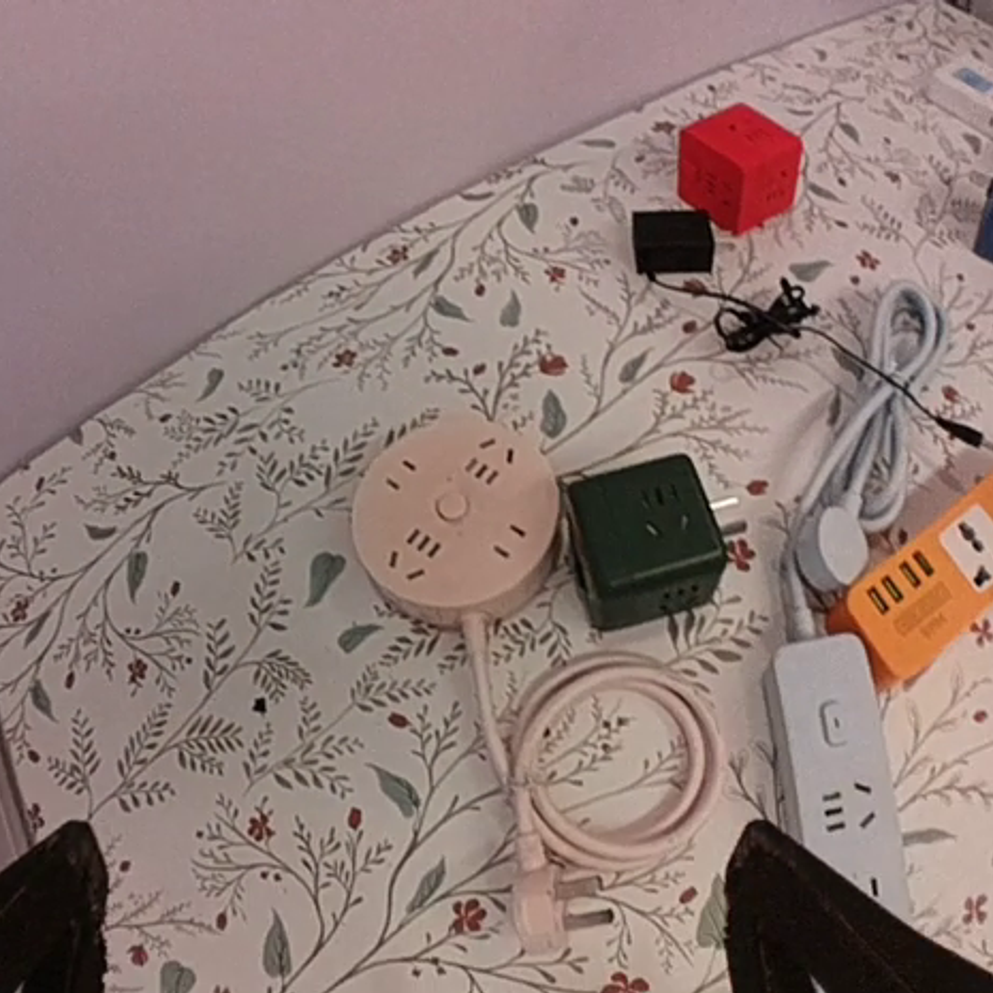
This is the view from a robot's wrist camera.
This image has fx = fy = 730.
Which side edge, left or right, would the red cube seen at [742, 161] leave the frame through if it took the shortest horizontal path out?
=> Right
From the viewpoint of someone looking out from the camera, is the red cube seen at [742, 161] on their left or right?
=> Right
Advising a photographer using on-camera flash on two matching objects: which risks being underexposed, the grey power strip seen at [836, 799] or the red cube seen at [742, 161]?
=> The red cube
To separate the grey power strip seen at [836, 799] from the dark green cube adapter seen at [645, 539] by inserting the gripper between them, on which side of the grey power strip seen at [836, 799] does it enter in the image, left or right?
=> Left
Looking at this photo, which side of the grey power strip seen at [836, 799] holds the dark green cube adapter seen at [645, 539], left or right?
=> Left
